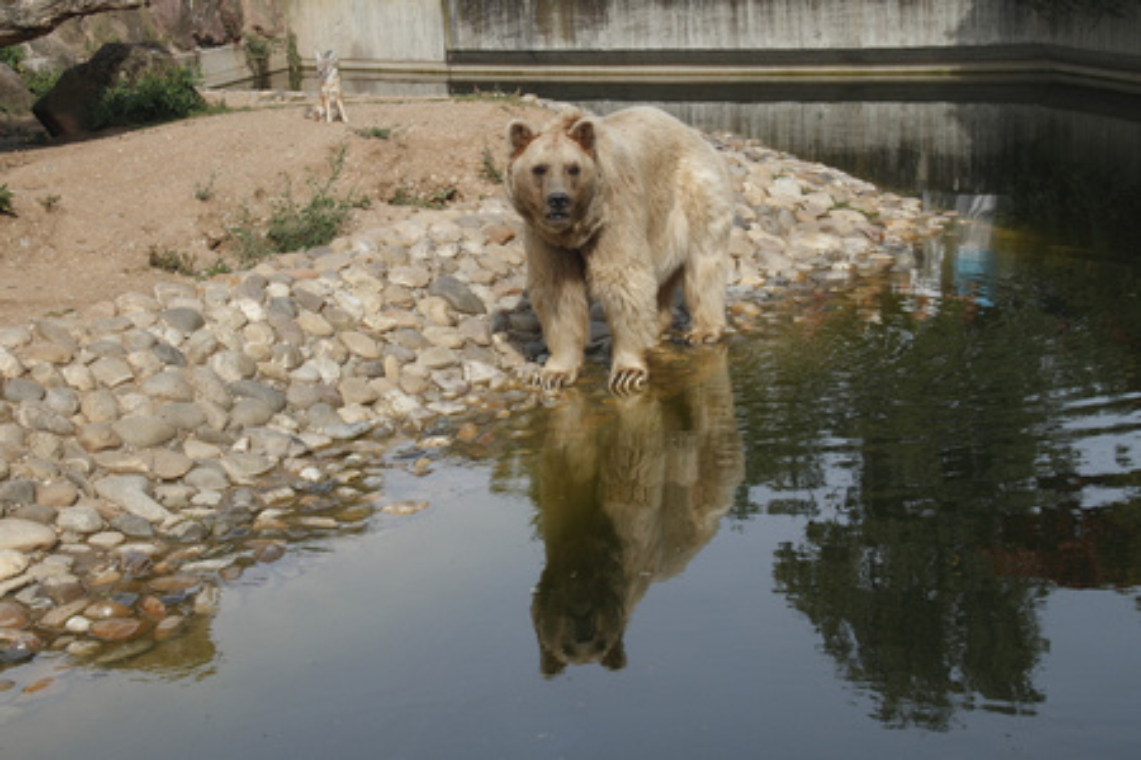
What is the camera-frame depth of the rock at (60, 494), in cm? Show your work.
Opposite edges: (36, 497), (79, 492)
Actual size parallel to the image plane ≈ 24.5 cm
Size in the image = √((79 − 36)² + (497 − 492)²) = 43 px
Focal length ≈ 1360 px
Distance = focal length × actual size ÷ size in the image = 1360 × 24.5 ÷ 43 = 774.9 cm
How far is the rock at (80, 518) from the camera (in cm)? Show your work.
Opposite edges: (55, 521), (104, 521)
Actual size parallel to the image plane ≈ 27.0 cm
Size in the image = 104 − 55 = 49 px
Distance = focal length × actual size ÷ size in the image = 1360 × 27.0 ÷ 49 = 749.4 cm
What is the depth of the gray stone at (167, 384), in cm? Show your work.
Opposite edges: (142, 384), (192, 388)
Actual size parallel to the image plane ≈ 33.3 cm
Size in the image = √((192 − 142)² + (388 − 384)²) = 50 px
Distance = focal length × actual size ÷ size in the image = 1360 × 33.3 ÷ 50 = 905.8 cm
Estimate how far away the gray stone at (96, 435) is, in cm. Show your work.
Opposite edges: (77, 437), (120, 437)
Actual size parallel to the image plane ≈ 26.3 cm
Size in the image = 120 − 77 = 43 px
Distance = focal length × actual size ÷ size in the image = 1360 × 26.3 ÷ 43 = 831.8 cm
